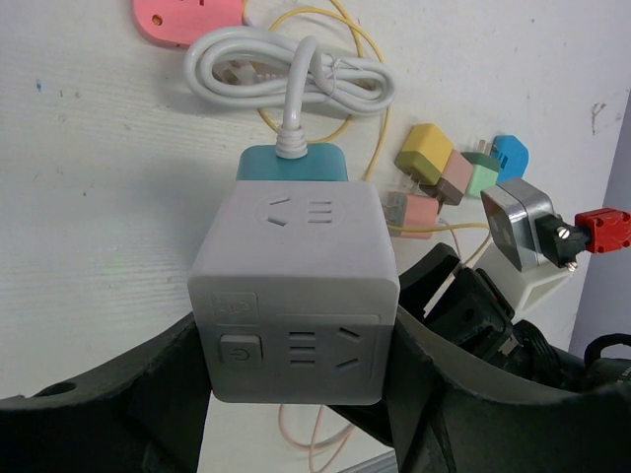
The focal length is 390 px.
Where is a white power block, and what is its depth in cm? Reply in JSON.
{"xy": [294, 280], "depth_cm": 10.3}
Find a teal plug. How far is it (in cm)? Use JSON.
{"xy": [322, 163], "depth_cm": 18.0}
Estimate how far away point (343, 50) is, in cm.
31.2
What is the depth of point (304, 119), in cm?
30.6
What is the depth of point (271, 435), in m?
0.355
